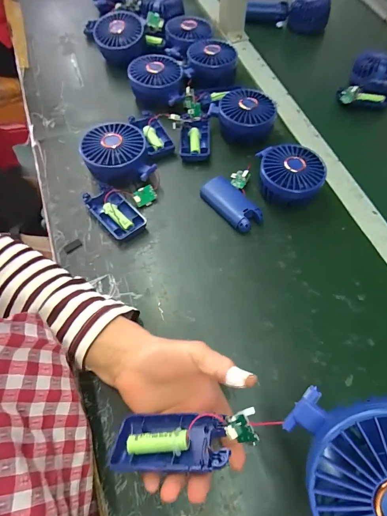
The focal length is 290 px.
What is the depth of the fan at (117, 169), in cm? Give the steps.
Edge pixels: (113, 122), (123, 241)
Physical size ~ 16.7 cm
Size in pixels = sqrt((123 - 113)**2 + (241 - 122)**2) = 119 px
Distance = focal length * physical size / size in pixels = 290 * 16.7 / 119 = 40.7 cm
